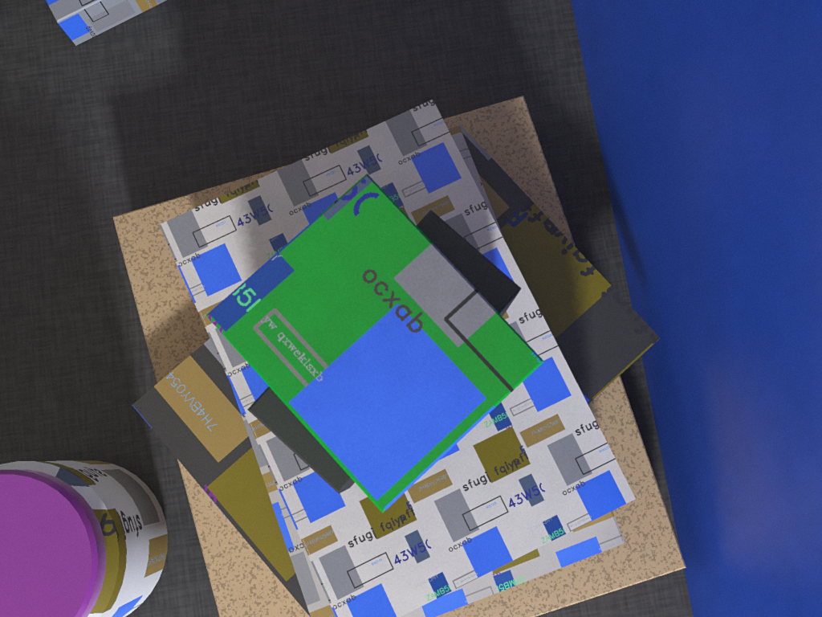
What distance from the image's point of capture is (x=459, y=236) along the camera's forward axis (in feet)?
1.120

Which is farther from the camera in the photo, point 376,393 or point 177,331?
point 177,331

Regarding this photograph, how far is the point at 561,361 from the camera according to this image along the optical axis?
1.318 ft

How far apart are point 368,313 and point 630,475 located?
0.220 m

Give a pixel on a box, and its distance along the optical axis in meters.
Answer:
(375,341), 0.307 meters

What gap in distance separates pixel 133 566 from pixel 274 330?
0.638 feet

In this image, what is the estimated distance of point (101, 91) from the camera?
0.547 meters

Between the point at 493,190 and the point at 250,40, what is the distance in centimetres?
18.4

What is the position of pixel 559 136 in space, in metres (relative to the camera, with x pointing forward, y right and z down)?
(0.544, 0.086, -0.100)

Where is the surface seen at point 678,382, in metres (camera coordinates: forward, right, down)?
(0.463, 0.132, 0.037)

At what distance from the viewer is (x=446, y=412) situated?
0.994 ft

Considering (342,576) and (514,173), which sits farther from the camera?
(514,173)

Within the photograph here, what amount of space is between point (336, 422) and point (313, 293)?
0.043 metres

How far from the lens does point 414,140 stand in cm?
41.7

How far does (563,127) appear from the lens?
0.545 m

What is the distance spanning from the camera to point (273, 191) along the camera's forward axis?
0.413 m

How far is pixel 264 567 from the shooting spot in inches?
18.20

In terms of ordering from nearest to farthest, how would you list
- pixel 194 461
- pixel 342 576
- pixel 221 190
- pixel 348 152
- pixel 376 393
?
pixel 376 393, pixel 342 576, pixel 348 152, pixel 194 461, pixel 221 190
